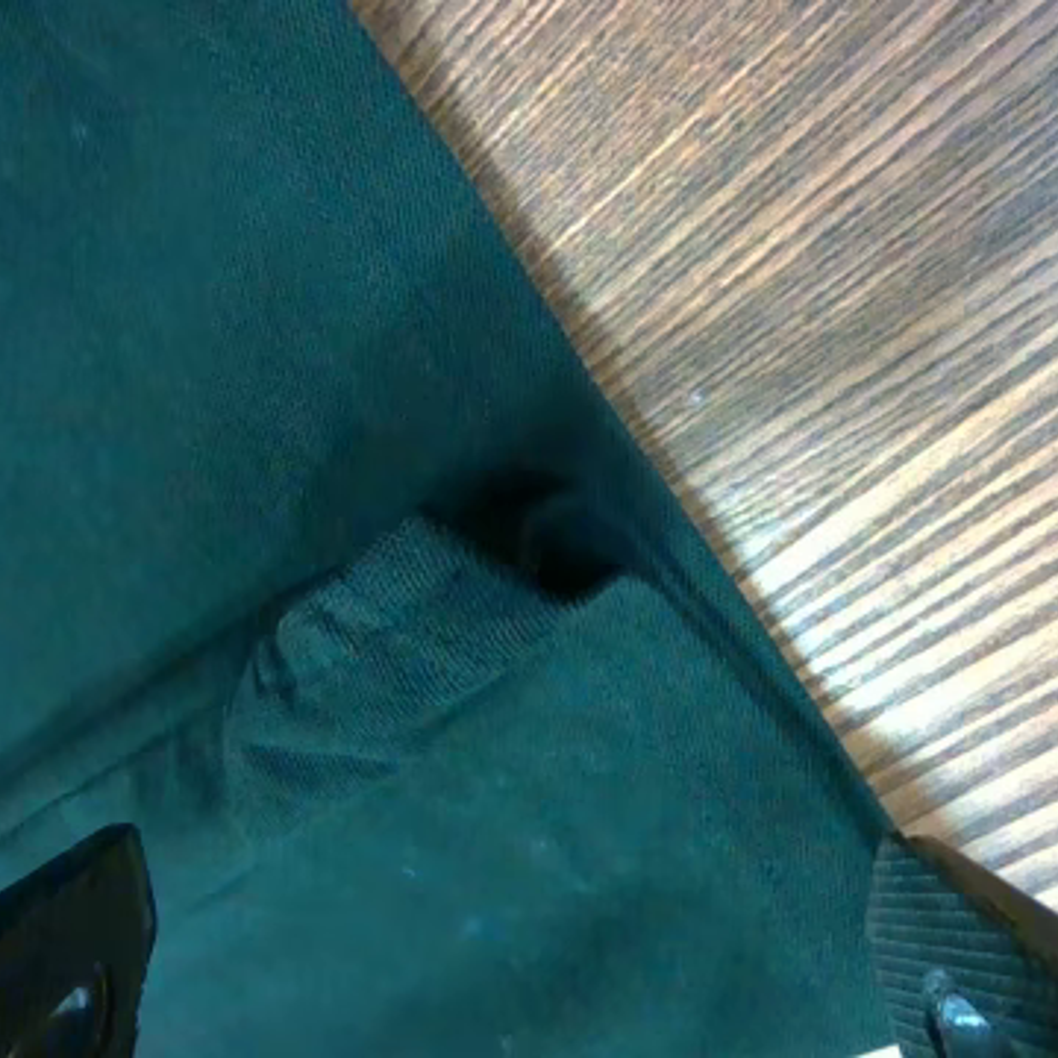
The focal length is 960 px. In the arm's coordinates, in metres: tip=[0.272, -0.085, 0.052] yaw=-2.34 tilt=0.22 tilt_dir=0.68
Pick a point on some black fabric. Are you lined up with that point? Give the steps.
Black fabric: at (139, 512)
Where the gripper would land: (616, 603)
Gap right in the picture ≈ -0.085 m
Gap up in the picture ≈ 0.006 m
Picture right, in the arm's axes = (cos(yaw), sin(yaw)) = (cos(-2.34), sin(-2.34)) = (-0.696, -0.718)
Picture up, in the arm's axes = (-sin(yaw), cos(yaw)) = (0.718, -0.696)
Move = gap right × picture right + gap up × picture up = -0.085 × (-0.696, -0.718) + 0.006 × (0.718, -0.696) = (0.063, 0.057) m
Goal = tip + move = (0.272, -0.085) + (0.063, 0.057) = (0.335, -0.028) m
Distance to move = √(0.063² + 0.057²) = 0.085 m
Lined up (within 0.02 m)? 0.085 ≥ 0.02, so no
